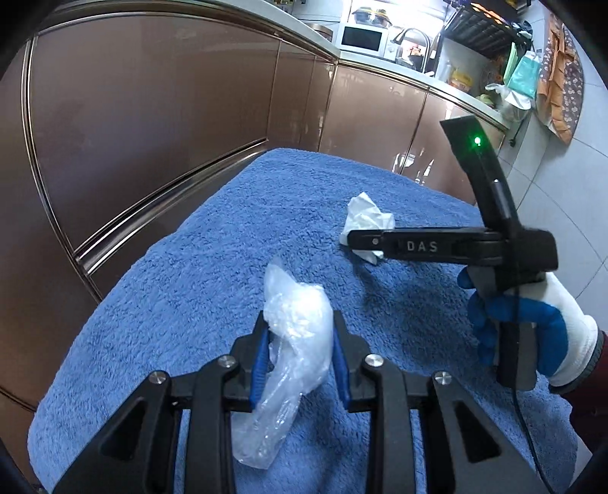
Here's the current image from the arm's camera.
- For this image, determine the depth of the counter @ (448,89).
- Around 705 mm.
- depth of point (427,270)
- Around 227 mm.
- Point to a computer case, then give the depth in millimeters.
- Not in this picture.
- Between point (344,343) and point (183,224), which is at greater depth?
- Point (183,224).
